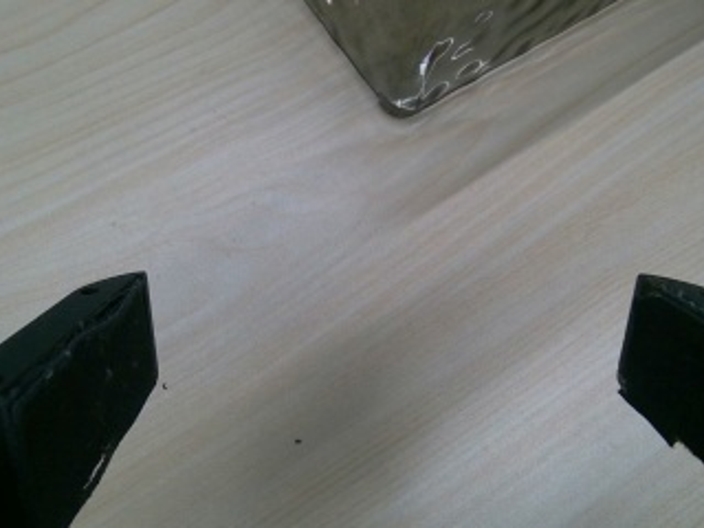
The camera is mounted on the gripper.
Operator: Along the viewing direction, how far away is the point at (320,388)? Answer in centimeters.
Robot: 16.1 cm
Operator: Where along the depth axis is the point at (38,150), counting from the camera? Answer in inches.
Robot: 7.2 in
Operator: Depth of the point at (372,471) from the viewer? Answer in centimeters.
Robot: 15.4 cm
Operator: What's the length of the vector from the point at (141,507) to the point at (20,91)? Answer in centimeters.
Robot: 16.6 cm
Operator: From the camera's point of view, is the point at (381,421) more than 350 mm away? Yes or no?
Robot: no
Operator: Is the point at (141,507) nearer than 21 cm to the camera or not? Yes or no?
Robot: yes
